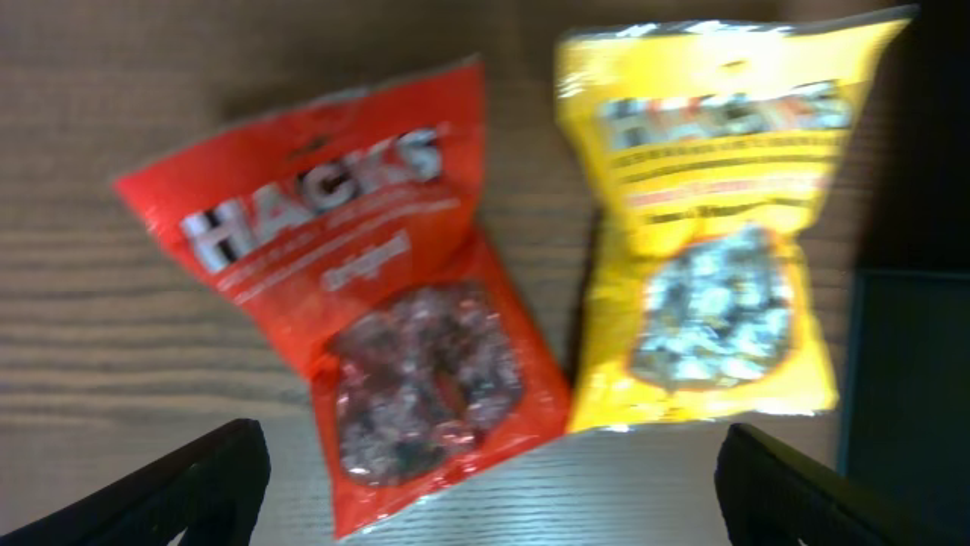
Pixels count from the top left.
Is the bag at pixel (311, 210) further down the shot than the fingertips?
no
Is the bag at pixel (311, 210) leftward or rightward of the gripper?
left
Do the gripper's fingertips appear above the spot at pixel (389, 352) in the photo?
no
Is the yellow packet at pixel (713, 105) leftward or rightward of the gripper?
right
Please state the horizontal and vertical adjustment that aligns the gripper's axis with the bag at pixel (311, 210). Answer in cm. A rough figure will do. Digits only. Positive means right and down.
(-6, -2)
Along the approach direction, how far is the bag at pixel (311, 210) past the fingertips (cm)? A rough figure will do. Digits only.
8
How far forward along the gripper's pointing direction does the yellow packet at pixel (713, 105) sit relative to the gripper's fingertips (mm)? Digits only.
111
